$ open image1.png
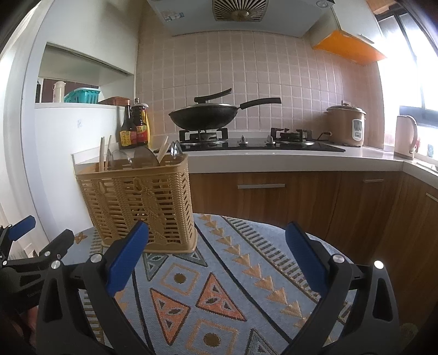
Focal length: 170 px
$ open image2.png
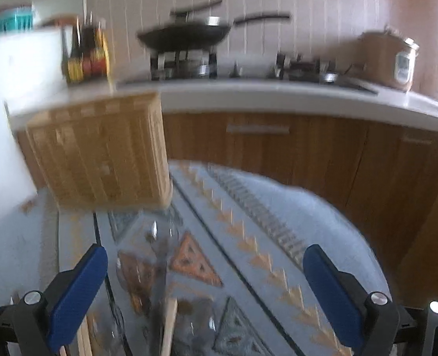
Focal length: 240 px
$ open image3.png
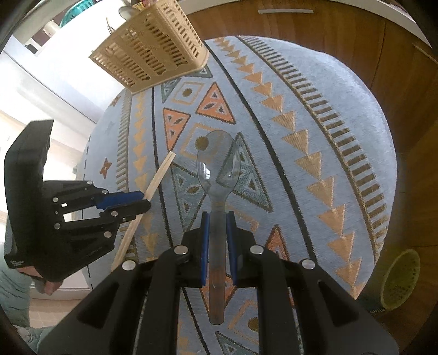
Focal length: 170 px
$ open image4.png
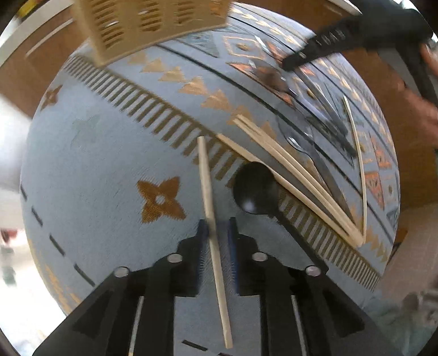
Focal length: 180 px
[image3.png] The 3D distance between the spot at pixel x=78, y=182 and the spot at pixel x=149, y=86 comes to 24 cm.
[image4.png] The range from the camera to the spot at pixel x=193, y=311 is 11 cm.
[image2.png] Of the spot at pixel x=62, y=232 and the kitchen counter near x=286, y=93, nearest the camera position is the spot at pixel x=62, y=232.
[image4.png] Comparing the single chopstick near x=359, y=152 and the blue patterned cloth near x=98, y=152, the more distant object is the single chopstick.
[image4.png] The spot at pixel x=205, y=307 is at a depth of 12 cm.
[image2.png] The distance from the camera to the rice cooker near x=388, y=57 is 72 cm.
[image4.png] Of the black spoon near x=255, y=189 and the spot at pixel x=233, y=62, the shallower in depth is the black spoon near x=255, y=189.
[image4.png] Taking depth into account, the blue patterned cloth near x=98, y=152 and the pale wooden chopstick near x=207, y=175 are 10 cm apart.
